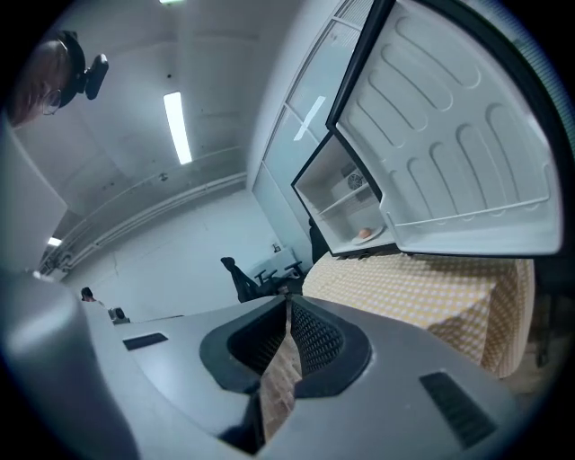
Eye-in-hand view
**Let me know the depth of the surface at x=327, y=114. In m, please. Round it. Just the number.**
1.0

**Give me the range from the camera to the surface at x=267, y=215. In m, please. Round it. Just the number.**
3.1

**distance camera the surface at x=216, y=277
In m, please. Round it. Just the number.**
2.6

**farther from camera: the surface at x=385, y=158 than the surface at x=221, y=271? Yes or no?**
no

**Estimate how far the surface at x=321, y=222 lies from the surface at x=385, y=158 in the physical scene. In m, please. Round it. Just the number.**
0.5

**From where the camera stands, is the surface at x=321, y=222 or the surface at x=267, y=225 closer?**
surface at x=321, y=222

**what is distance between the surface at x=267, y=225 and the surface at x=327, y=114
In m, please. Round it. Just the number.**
2.5

